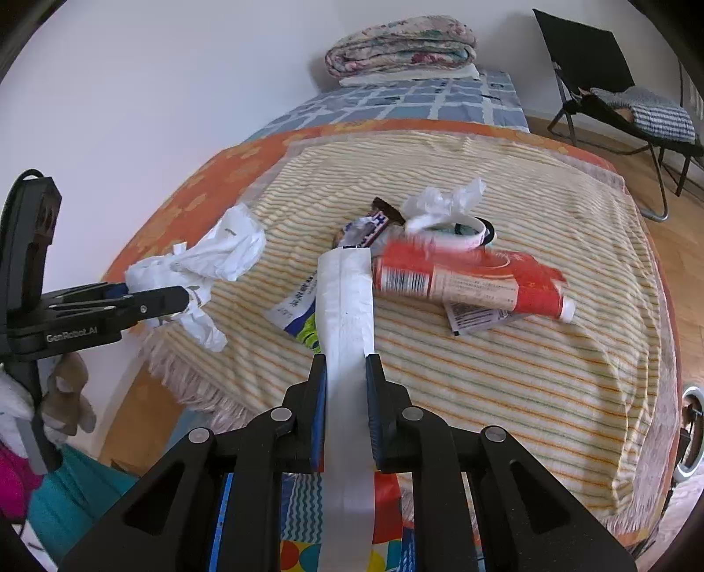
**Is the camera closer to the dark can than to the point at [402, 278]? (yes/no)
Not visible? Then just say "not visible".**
not visible

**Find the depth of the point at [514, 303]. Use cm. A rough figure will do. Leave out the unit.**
17

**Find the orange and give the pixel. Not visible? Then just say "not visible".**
not visible

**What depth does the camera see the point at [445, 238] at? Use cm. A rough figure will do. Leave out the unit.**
19

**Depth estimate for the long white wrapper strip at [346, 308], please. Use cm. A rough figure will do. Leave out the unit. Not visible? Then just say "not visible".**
14

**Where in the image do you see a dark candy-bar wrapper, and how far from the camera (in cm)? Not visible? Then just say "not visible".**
[374, 219], 27 cm

